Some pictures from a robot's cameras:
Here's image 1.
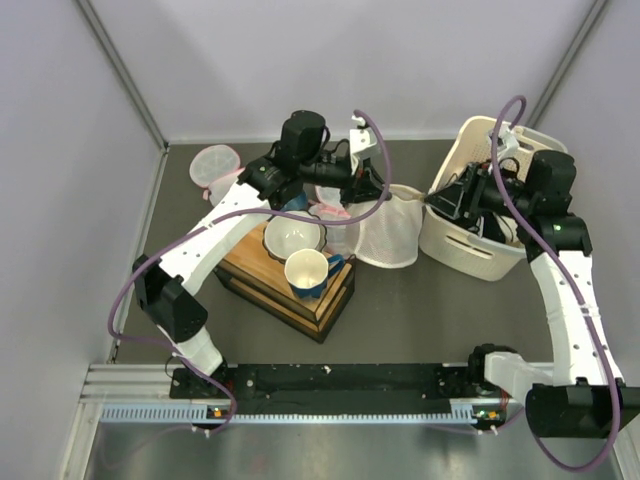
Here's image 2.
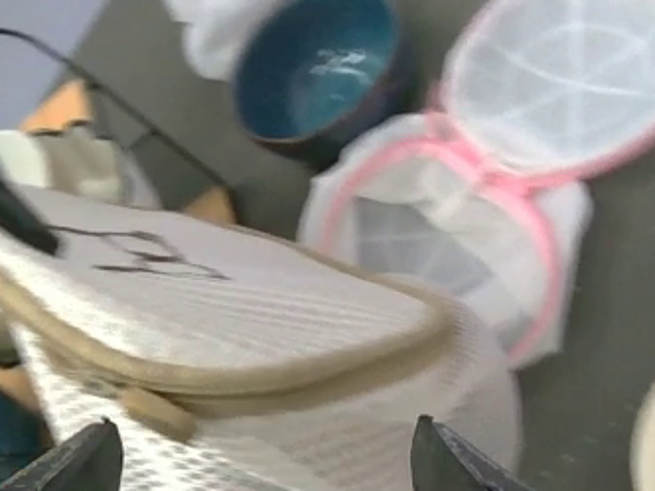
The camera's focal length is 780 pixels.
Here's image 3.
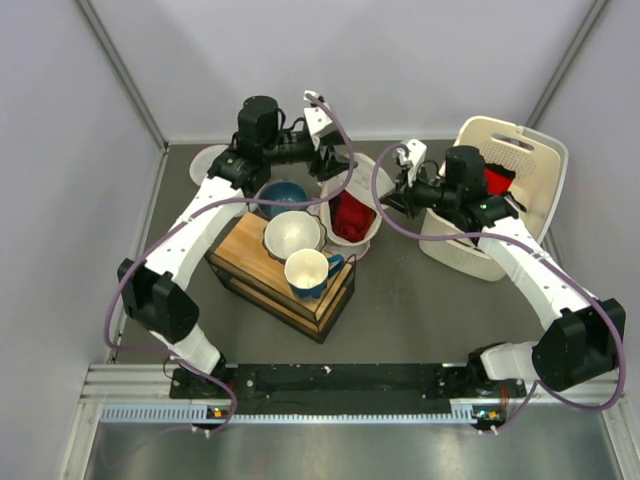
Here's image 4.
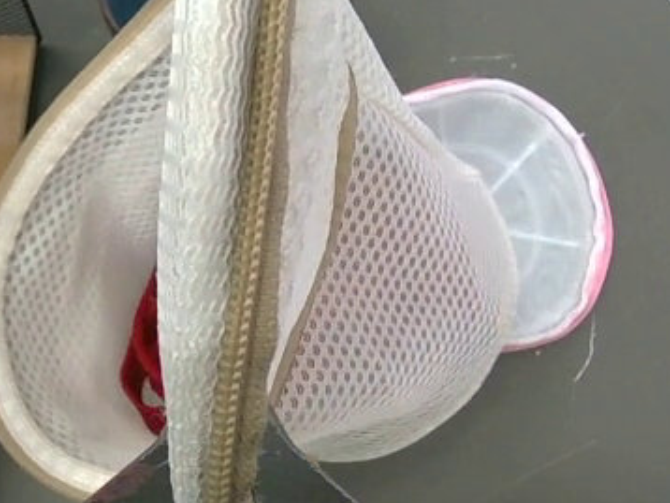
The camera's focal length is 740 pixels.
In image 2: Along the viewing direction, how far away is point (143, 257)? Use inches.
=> 7.7 inches
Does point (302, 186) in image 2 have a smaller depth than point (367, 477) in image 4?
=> nope
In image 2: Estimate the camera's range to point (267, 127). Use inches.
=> 23.5 inches
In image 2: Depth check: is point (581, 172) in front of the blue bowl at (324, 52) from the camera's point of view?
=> yep
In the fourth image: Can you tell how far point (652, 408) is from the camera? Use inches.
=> 16.1 inches
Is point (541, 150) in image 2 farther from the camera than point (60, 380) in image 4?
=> yep
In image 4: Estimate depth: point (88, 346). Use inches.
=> 10.3 inches
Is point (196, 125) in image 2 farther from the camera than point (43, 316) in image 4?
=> yep
